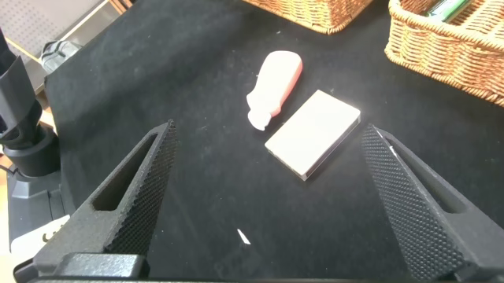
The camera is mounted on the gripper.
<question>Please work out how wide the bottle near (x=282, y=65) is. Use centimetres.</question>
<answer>roughly 4.7 centimetres</answer>
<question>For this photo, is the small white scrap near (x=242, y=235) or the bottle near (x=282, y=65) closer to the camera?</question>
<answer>the small white scrap</answer>
